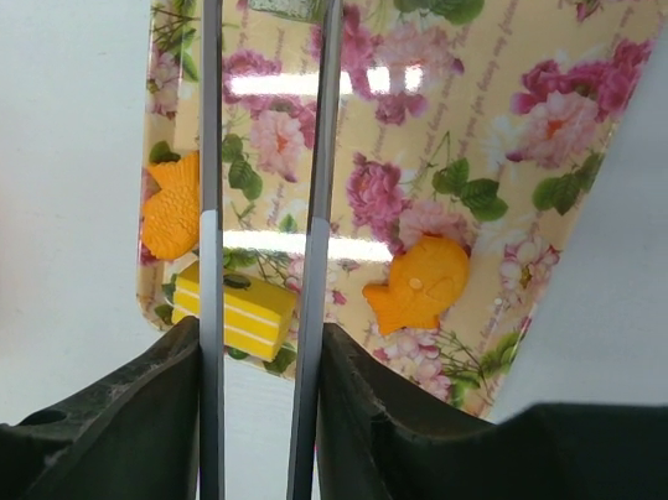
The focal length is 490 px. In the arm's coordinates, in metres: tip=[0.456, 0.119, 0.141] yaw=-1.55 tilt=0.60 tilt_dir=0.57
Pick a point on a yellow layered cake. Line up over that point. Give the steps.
Yellow layered cake: pixel (259, 308)
Spot straight below the gripper: (341, 223)
Gap right in the image ≈ -0.037 m
Gap up in the image ≈ -0.044 m
Image right, in the arm's axes = (cos(yaw), sin(yaw)) = (cos(-1.55), sin(-1.55)) = (0.021, -1.000)
Image up, in the arm's axes = (-sin(yaw), cos(yaw)) = (1.000, 0.021)
Move = gap right × image right + gap up × image up = -0.037 × (0.021, -1.000) + (-0.044) × (1.000, 0.021) = (-0.045, 0.036) m
Target = tip + move = (0.456, 0.119) + (-0.045, 0.036) = (0.411, 0.155) m
Length of the move = √((-0.045)² + 0.036²) = 0.058 m
Lined up before moving (within 0.02 m)? 0.058 ≥ 0.02, so no
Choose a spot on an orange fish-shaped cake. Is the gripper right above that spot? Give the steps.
Orange fish-shaped cake: pixel (426, 275)
Spot straight below the gripper: (341, 223)
Gap right in the image ≈ 0.046 m
Gap up in the image ≈ -0.016 m
Image right, in the arm's axes = (cos(yaw), sin(yaw)) = (cos(-1.55), sin(-1.55)) = (0.021, -1.000)
Image up, in the arm's axes = (-sin(yaw), cos(yaw)) = (1.000, 0.021)
Move = gap right × image right + gap up × image up = 0.046 × (0.021, -1.000) + (-0.016) × (1.000, 0.021) = (-0.015, -0.046) m
Target = tip + move = (0.456, 0.119) + (-0.015, -0.046) = (0.441, 0.073) m
Length of the move = √((-0.015)² + (-0.046)²) = 0.048 m
Lined up (within 0.02 m)? 0.048 ≥ 0.02, so no
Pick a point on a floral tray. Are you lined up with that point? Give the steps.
Floral tray: pixel (487, 86)
Spot straight below the gripper: (341, 223)
Gap right in the image ≈ 0.060 m
Gap up in the image ≈ 0.068 m
Image right, in the arm's axes = (cos(yaw), sin(yaw)) = (cos(-1.55), sin(-1.55)) = (0.021, -1.000)
Image up, in the arm's axes = (-sin(yaw), cos(yaw)) = (1.000, 0.021)
Move = gap right × image right + gap up × image up = 0.060 × (0.021, -1.000) + 0.068 × (1.000, 0.021) = (0.069, -0.059) m
Target = tip + move = (0.456, 0.119) + (0.069, -0.059) = (0.525, 0.060) m
Length of the move = √(0.069² + (-0.059)²) = 0.091 m
Lined up (within 0.02 m)? 0.091 ≥ 0.02, so no
